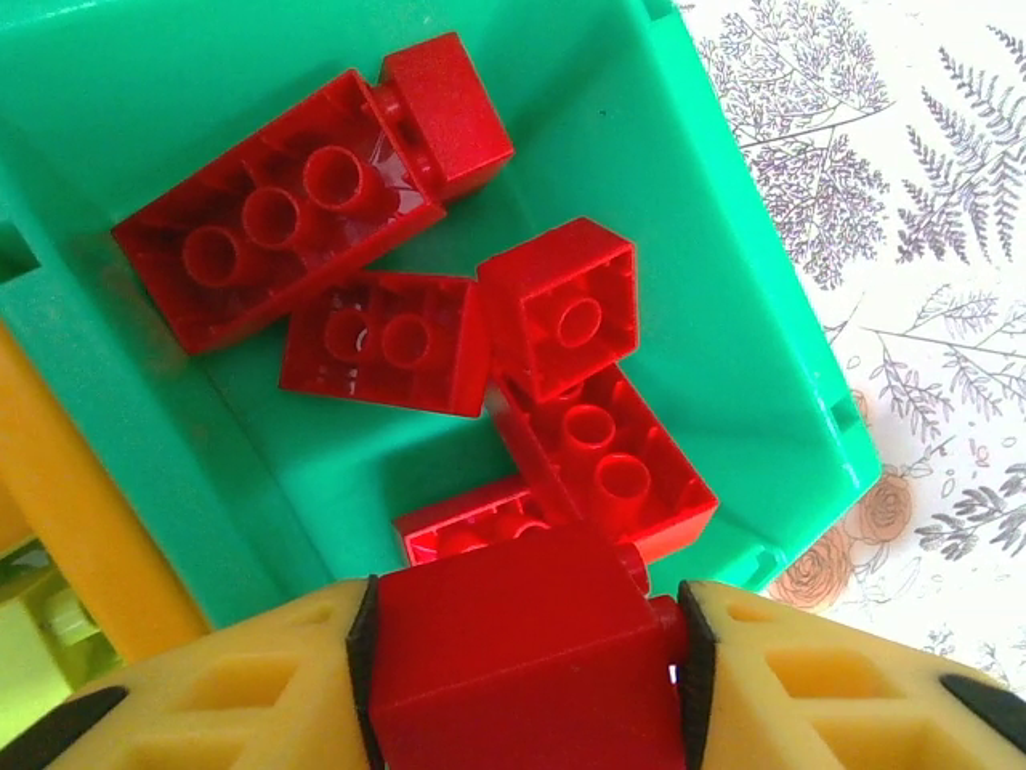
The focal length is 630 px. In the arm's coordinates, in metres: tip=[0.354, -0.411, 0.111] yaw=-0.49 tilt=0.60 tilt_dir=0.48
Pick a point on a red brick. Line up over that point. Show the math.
Red brick: at (513, 674)
Going straight down, the gripper lands at: (530, 614)
Offset right in the image ≈ -0.010 m
Offset up in the image ≈ -0.001 m
Image right, in the arm's axes = (cos(yaw), sin(yaw)) = (cos(-0.49), sin(-0.49)) = (0.882, -0.471)
Image up, in the arm's axes = (-sin(yaw), cos(yaw)) = (0.471, 0.882)
Move = offset right × image right + offset up × image up = -0.010 × (0.882, -0.471) + (-0.001) × (0.471, 0.882) = (-0.009, 0.004) m
Target = tip + move = (0.354, -0.411) + (-0.009, 0.004) = (0.345, -0.407) m
Distance to move = √((-0.009)² + 0.004²) = 0.010 m
Lined up already (within 0.02 m)? 0.010 < 0.02, so yes
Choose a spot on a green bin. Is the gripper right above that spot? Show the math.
Green bin: at (770, 385)
Going straight down, the gripper lands at: (530, 614)
Offset right in the image ≈ 0.064 m
Offset up in the image ≈ 0.034 m
Image right, in the arm's axes = (cos(yaw), sin(yaw)) = (cos(-0.49), sin(-0.49)) = (0.882, -0.471)
Image up, in the arm's axes = (-sin(yaw), cos(yaw)) = (0.471, 0.882)
Move = offset right × image right + offset up × image up = 0.064 × (0.882, -0.471) + 0.034 × (0.471, 0.882) = (0.072, 0.000) m
Target = tip + move = (0.354, -0.411) + (0.072, 0.000) = (0.426, -0.411) m
Distance to move = √(0.072² + 0.000²) = 0.072 m
Lined up (within 0.02 m)? 0.072 ≥ 0.02, so no
